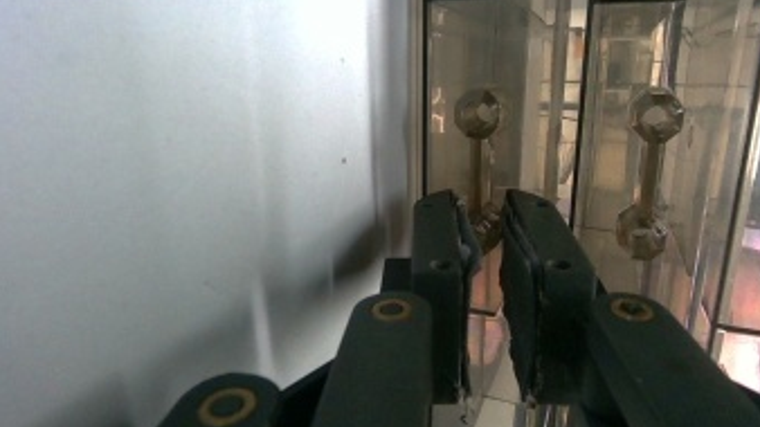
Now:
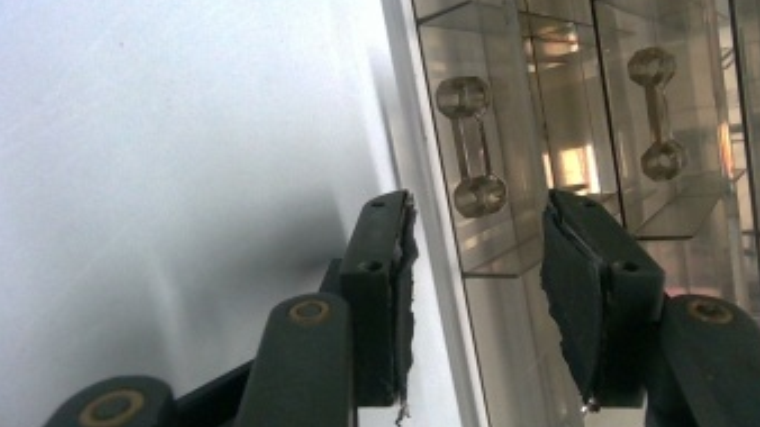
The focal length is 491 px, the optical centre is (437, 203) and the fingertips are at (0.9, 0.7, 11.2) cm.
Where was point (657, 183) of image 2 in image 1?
[630, 254]
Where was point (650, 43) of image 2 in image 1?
[660, 86]
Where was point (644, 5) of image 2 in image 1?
[662, 28]
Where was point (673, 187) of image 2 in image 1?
[649, 270]
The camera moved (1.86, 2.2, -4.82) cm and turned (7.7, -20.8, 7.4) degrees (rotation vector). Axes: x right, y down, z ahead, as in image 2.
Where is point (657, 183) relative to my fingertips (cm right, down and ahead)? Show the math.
In image 1: (630, 254)
Lens distortion: small
With the camera's turn undone = (630, 254) rotated by (-7.7, 20.8, -7.4) degrees = (904, 299)
Parallax in x = 904 - 657 = 247 px
Pixels from centre = 904 - 437 = 467 px
Depth = (focal length * move right - pixels from centre * move ahead) / parallax = (491 * 1.86 - 467 * (-4.82)) / 247 = (913.26 - (-2250.94)) / 247 = 3164.2 / 247 = 12.8 cm
Right of the camera = (x - centre x) * depth / focal length = (657 - 437) * 12.8 / 491 = 5.7 cm
Down from the camera = (y - centre y) * depth / focal length = (183 - 203) * 12.8 / 491 = -0.5 cm
From the fingertips = (right, down, depth) - fingertips = (5.7, -0.5, 12.8) - (0.9, 0.7, 11.2) = (4.8, -1.2, 1.6) cm
Between the fingers? no
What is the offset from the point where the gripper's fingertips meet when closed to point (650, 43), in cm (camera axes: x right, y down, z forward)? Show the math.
In image 1: (660, 86)
Lens distortion: small
With the camera's turn undone = (660, 86) rotated by (-7.7, 20.8, -7.4) degrees = (899, 84)
Parallax in x = 899 - 650 = 249 px
Pixels from centre = 899 - 437 = 462 px
Depth = (focal length * move right - pixels from centre * move ahead) / parallax = (491 * 1.86 - 462 * (-4.82)) / 249 = (913.26 - (-2226.84)) / 249 = 3140.1 / 249 = 12.6 cm
Right of the camera = (x - centre x) * depth / focal length = (650 - 437) * 12.6 / 491 = 5.5 cm
Down from the camera = (y - centre y) * depth / focal length = (43 - 203) * 12.6 / 491 = -4.1 cm
From the fingertips = (right, down, depth) - fingertips = (5.5, -4.1, 12.6) - (0.9, 0.7, 11.2) = (4.6, -4.8, 1.4) cm
Between the fingers? no
